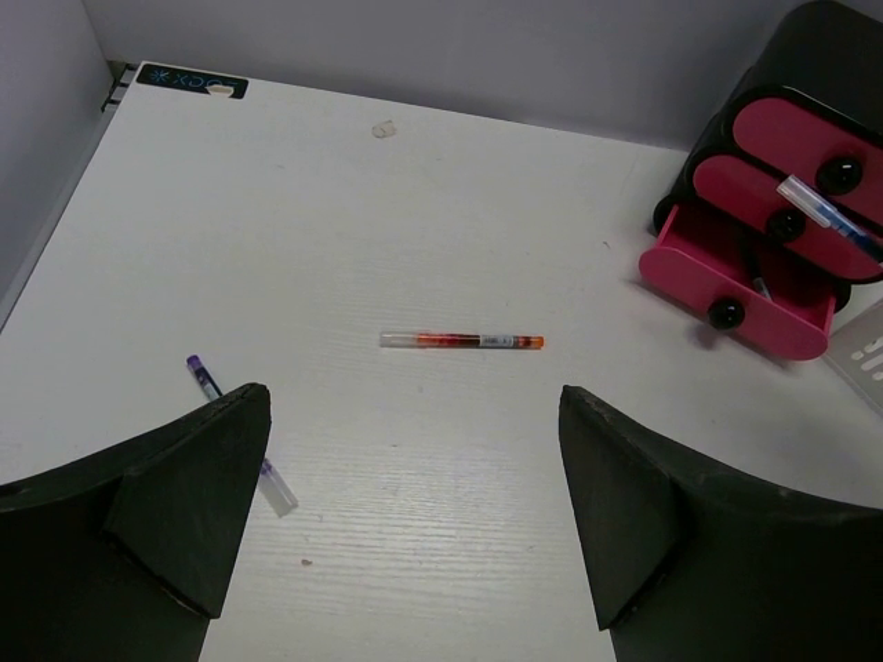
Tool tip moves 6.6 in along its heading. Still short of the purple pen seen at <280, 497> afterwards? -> no
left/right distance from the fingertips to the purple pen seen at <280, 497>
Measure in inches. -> left by 4 in
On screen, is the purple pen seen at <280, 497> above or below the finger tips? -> below
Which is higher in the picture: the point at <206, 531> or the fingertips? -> the fingertips
